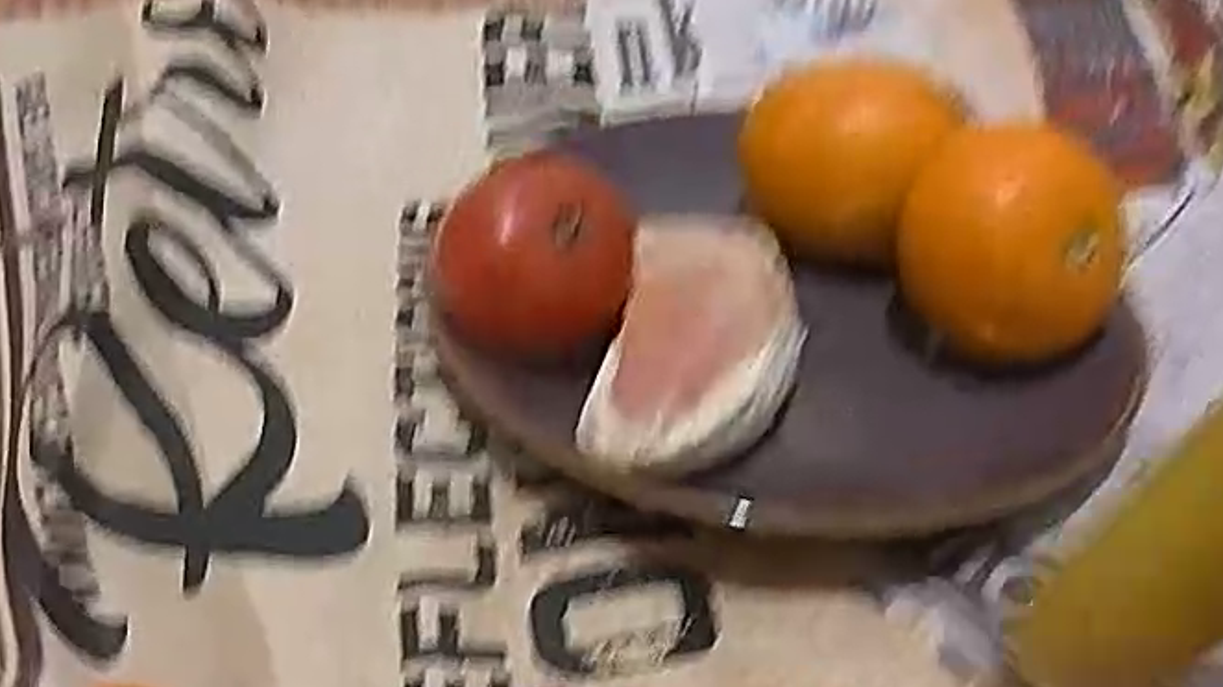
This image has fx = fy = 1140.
Operator: Could you tell me the width of the red tomato-like fruit at pixel x=536, y=246? No need to be exact.
Robot: 5 cm
Operator: Please tell me the depth of the dark plate at pixel x=895, y=438 as seen from the camera. No need to be exact.
Robot: 28 cm
Operator: In this picture, how far from the camera is the red tomato-like fruit at pixel x=536, y=246? No need to be exact.
Robot: 25 cm
